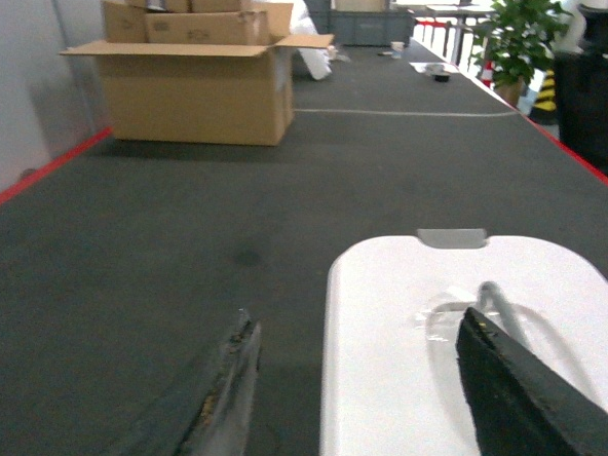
Looking at the point at [378, 418] and the point at [51, 222], what sits nearer the lens is the point at [378, 418].
In this image, the depth of the point at [508, 281] is roughly 34.2 cm.
Between the point at [517, 259] and the point at [500, 114], the one that lies farther from the camera is the point at [500, 114].
Comparing the point at [466, 302] and the point at [115, 415], the smaller distance from the camera belongs to the point at [466, 302].
